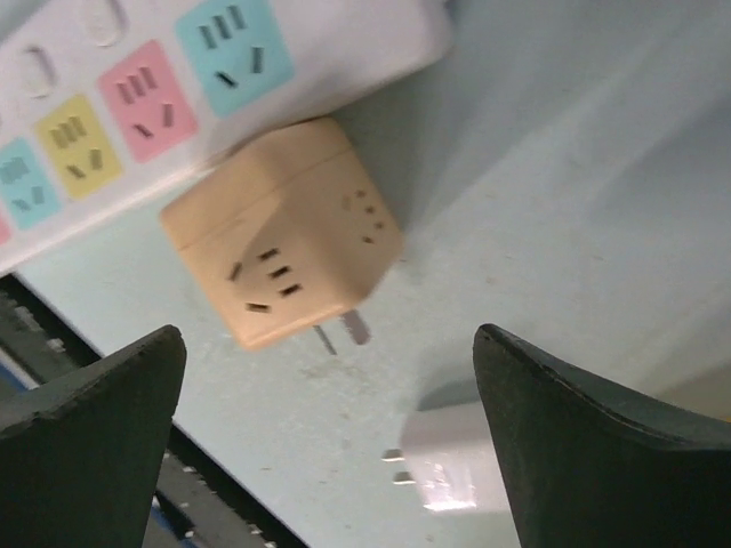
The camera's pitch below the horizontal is 61°.
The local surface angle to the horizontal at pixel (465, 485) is 1°.
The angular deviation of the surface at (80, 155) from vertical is 90°.
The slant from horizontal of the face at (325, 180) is 84°.
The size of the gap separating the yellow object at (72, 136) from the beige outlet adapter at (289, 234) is 46 millimetres.
